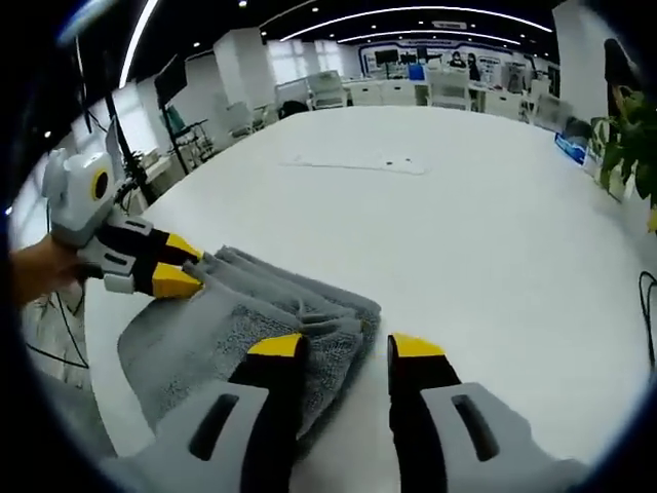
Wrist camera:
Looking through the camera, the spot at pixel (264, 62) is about 127.3 inches away.
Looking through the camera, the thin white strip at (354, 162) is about 14.0 inches away.
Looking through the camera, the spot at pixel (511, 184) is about 9.5 inches away.
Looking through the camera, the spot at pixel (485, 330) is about 4.9 inches away.
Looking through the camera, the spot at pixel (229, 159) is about 22.7 inches away.
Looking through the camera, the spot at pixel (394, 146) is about 15.2 inches away.
